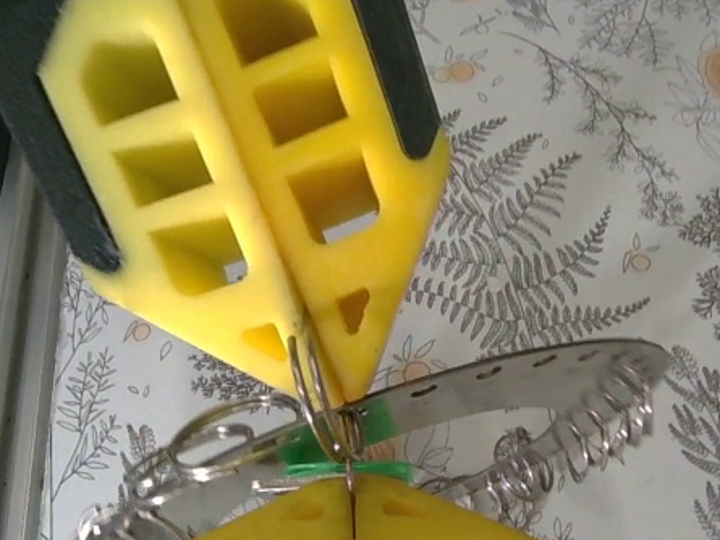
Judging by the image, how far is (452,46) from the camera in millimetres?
317

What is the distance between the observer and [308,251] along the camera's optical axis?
8.3 cm

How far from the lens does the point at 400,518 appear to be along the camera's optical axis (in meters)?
0.077

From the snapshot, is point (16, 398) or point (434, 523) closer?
point (434, 523)

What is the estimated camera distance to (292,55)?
0.252ft

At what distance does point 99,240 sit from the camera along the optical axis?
0.266 feet

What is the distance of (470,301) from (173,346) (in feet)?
0.395

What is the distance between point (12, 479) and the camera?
24.3cm

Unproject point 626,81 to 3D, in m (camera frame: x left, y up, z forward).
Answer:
(-0.124, 0.088, 0.295)

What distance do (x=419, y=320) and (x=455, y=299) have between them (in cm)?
1.7

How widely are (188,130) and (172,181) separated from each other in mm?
11

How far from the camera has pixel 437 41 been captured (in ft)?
1.049

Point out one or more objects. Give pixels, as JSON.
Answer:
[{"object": "green tag", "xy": [304, 453]}, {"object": "silvery key", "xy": [534, 375]}, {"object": "coil spring", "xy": [570, 440]}]

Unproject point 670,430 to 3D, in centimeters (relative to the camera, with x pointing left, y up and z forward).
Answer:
(-10.8, -5.6, 22.1)

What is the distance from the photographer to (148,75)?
8.1 cm

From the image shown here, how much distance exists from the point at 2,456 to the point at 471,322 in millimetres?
194

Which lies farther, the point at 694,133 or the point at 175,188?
the point at 694,133

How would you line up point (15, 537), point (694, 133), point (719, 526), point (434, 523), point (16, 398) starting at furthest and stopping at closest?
point (694, 133) > point (16, 398) > point (15, 537) > point (719, 526) > point (434, 523)
